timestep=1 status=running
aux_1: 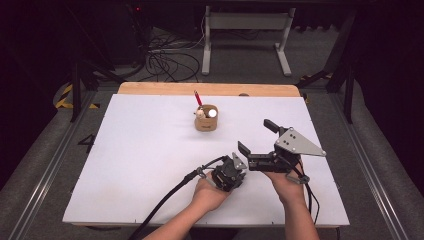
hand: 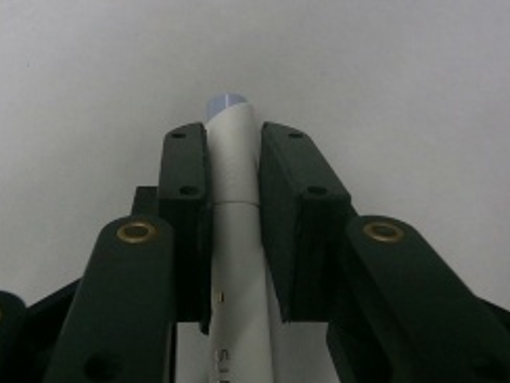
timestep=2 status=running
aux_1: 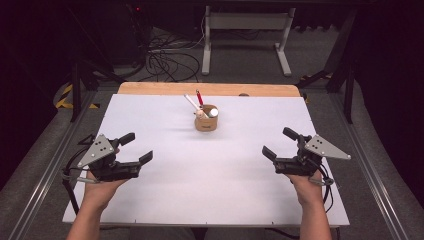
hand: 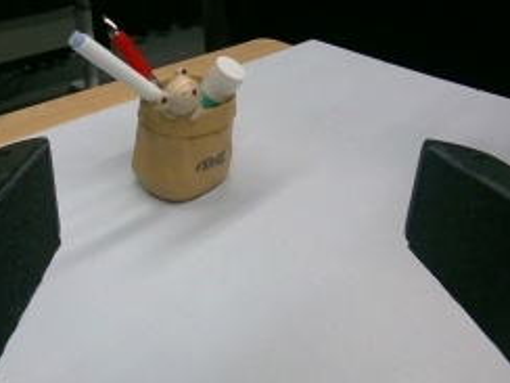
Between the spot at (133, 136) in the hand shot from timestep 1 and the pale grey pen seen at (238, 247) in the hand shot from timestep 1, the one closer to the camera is the pale grey pen seen at (238, 247) in the hand shot from timestep 1.
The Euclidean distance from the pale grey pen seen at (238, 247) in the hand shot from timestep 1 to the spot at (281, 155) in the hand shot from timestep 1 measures 19 mm.
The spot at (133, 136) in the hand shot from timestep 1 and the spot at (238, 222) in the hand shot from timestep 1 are 39 mm apart.
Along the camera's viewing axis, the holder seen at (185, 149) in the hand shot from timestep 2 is 335 mm out.
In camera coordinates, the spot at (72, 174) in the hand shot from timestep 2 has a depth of 383 mm.
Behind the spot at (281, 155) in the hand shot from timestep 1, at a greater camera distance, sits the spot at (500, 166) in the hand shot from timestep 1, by 31 mm.
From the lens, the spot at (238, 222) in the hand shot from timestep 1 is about 91 mm away.
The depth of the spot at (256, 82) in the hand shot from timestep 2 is 580 mm.
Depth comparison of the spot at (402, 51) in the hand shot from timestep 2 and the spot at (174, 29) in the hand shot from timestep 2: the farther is the spot at (174, 29) in the hand shot from timestep 2.
